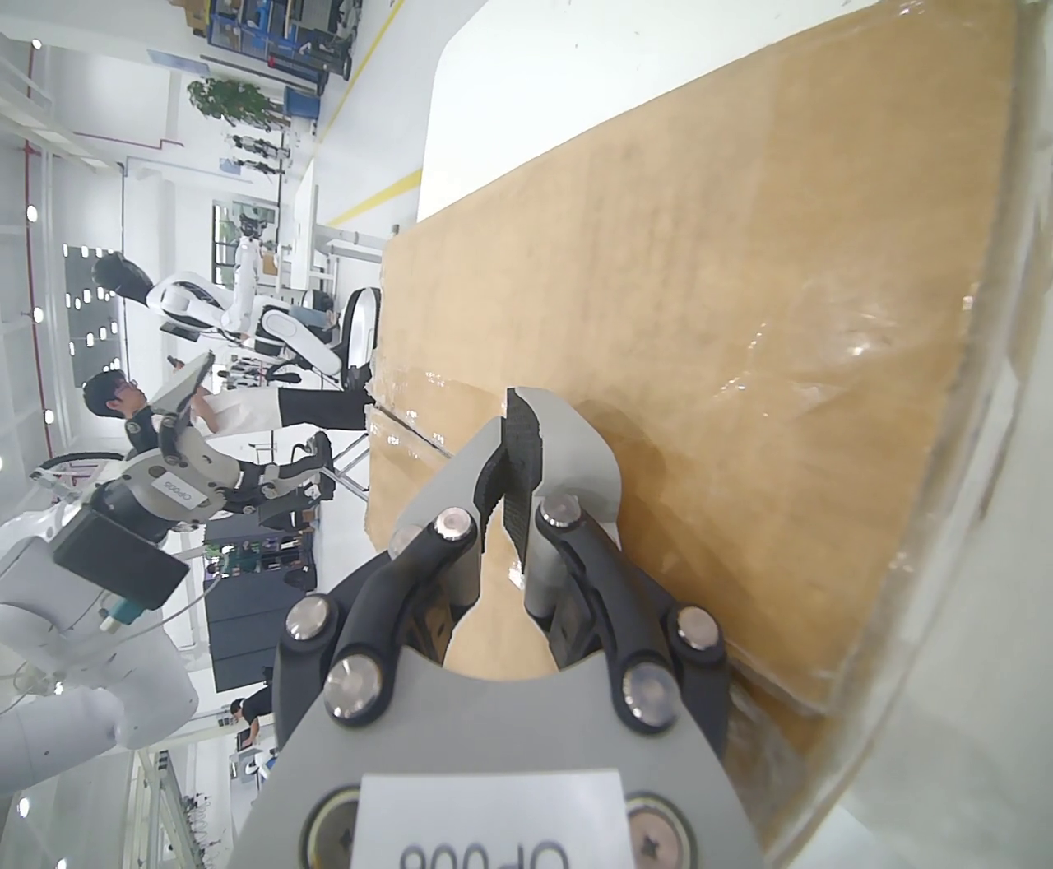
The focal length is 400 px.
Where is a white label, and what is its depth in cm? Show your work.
Position in the image: (169, 484)
Edges: (160, 478), (200, 505)
Apparent span = √((200 - 160)² + (505 - 478)²) = 48 px
True span ≈ 3.5 cm
Distance = focal length · true span / apparent span = 400 · 3.5 / 48 = 29.2 cm
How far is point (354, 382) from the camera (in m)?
2.204
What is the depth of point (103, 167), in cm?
552.7
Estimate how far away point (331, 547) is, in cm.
453.6
